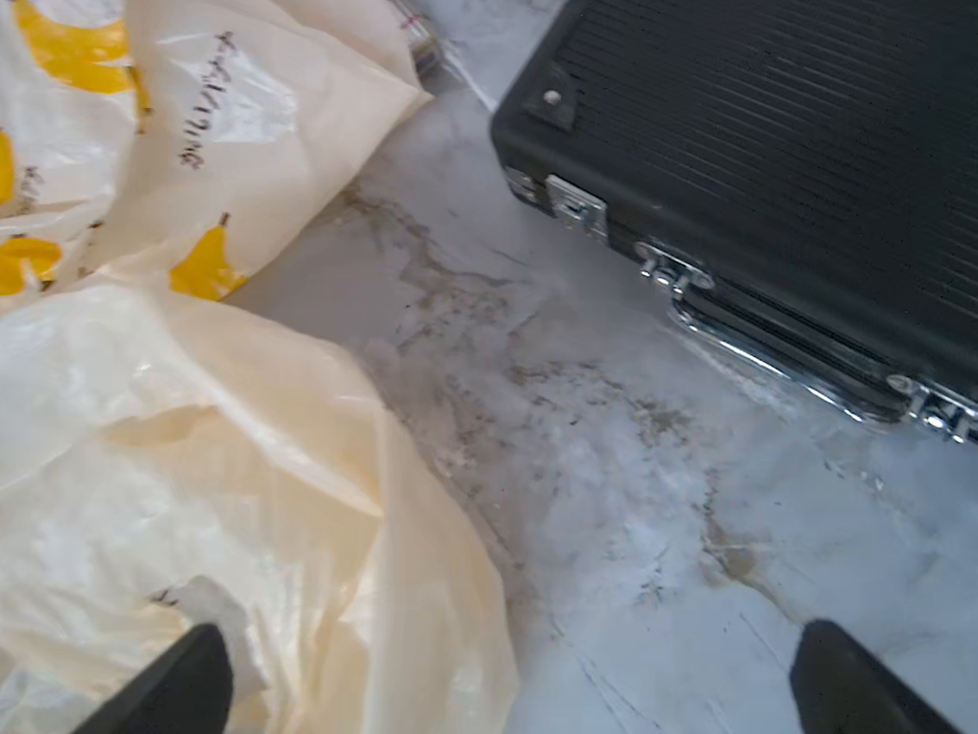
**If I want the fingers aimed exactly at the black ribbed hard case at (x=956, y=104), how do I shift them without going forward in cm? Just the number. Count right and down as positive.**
[+15.5, -6.1]

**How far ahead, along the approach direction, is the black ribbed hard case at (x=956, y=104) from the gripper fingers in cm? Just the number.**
15.6

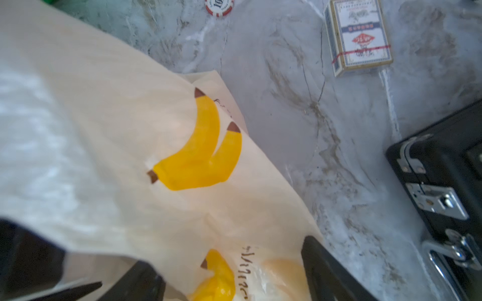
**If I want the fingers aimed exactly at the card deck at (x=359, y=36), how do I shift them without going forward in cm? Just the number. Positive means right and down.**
[+14.4, -11.1]

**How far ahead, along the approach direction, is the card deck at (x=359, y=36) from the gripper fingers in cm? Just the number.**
17.5

